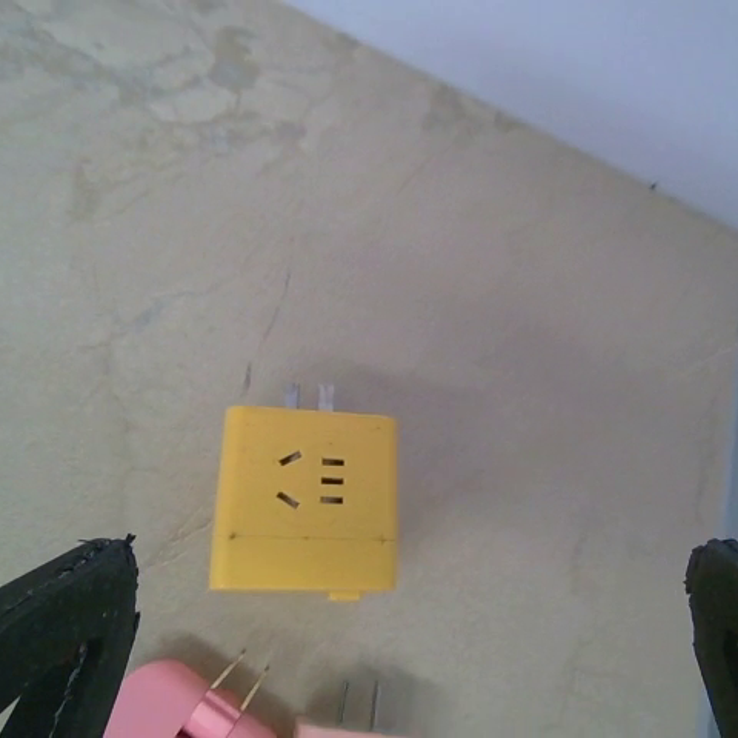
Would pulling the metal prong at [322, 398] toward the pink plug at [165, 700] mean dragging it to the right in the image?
no
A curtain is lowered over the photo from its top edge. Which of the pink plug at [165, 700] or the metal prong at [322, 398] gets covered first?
the metal prong
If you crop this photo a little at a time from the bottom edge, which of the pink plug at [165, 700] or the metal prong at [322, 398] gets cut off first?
the pink plug
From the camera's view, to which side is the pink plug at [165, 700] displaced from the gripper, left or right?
left
